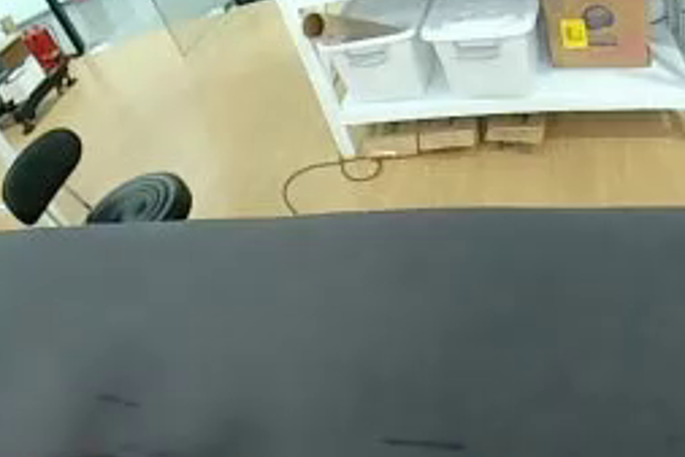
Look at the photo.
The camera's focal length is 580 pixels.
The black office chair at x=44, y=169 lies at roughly 129.8 centimetres from the camera.
